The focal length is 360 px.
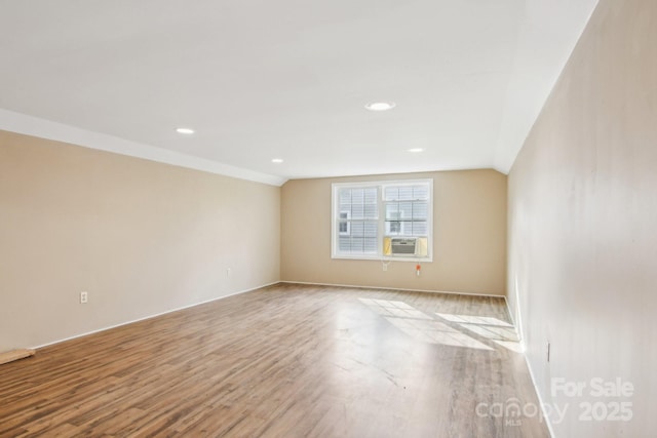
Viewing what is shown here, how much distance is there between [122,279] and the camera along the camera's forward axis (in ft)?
14.6

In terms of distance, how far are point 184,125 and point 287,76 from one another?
5.49ft

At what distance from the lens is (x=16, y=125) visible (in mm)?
3361

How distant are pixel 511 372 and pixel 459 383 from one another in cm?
55

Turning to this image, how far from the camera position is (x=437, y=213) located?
661 centimetres

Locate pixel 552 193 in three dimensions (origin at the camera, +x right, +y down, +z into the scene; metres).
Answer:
(1.36, -0.16, 2.20)

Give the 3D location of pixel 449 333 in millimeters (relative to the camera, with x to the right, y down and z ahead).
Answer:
(1379, 1314, 4129)

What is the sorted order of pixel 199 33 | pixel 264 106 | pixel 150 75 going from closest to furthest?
pixel 199 33, pixel 150 75, pixel 264 106

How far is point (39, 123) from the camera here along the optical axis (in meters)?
3.46

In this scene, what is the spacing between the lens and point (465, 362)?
326 centimetres

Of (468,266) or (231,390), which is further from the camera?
(468,266)

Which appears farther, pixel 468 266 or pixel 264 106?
pixel 468 266

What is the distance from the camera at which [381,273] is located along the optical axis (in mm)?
7023

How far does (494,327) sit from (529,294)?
4.38ft

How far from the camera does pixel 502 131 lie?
3.65m

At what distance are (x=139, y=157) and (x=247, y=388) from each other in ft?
11.1

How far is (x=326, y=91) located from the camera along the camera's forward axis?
2.65 metres

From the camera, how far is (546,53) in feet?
6.32

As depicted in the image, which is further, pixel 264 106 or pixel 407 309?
pixel 407 309

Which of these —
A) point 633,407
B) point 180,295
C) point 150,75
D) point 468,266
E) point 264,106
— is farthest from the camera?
point 468,266

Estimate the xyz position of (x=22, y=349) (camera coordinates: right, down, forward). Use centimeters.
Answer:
(-290, 123, 342)

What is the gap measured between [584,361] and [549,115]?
1593 mm

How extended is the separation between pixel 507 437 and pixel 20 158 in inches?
181
